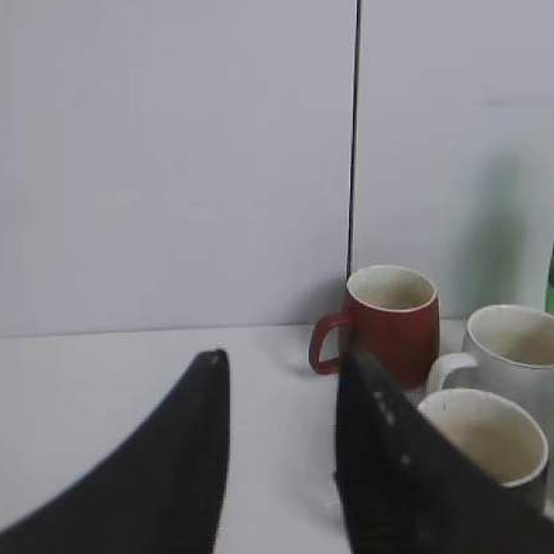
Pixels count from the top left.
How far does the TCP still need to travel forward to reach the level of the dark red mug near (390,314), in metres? That'd be 0.362 m.
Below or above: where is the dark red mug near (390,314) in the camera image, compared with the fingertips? The dark red mug near (390,314) appears above the fingertips in the camera image.
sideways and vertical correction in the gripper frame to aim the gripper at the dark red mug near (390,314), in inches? Move the gripper 3.8 in right and 7.0 in down.
